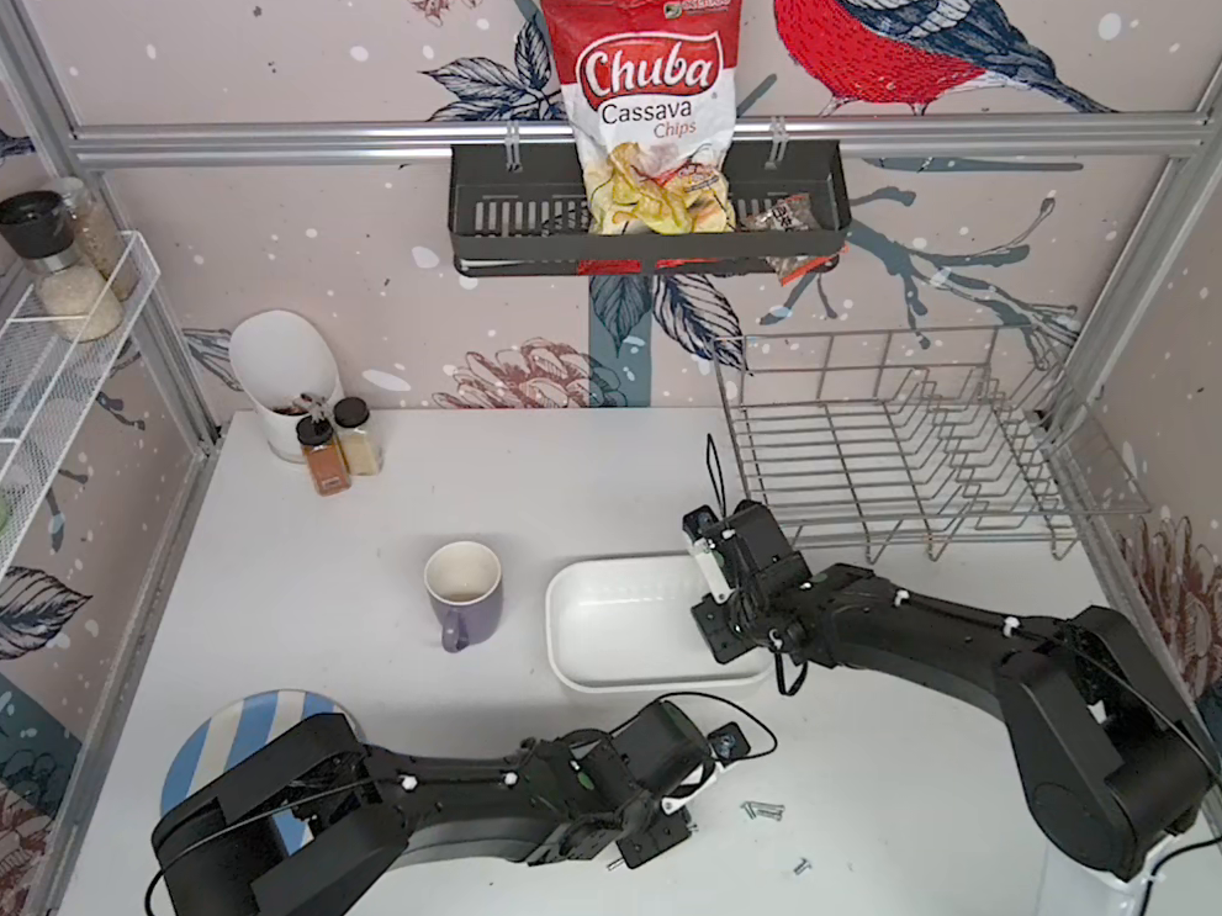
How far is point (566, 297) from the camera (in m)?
1.15
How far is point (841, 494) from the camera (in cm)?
113.8
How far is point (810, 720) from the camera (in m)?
0.95
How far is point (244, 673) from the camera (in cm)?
99.7
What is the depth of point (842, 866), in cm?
85.6
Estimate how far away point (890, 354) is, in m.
1.21
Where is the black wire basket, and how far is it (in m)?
(518, 215), 0.951 m
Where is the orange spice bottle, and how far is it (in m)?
(331, 471), 1.130 m
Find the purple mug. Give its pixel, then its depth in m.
(463, 578), 0.988 m
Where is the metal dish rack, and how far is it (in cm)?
(940, 443), 112.9 cm
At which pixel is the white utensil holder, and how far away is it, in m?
(290, 366), 1.129 m
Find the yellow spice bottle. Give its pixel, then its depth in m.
(364, 453), 1.147 m
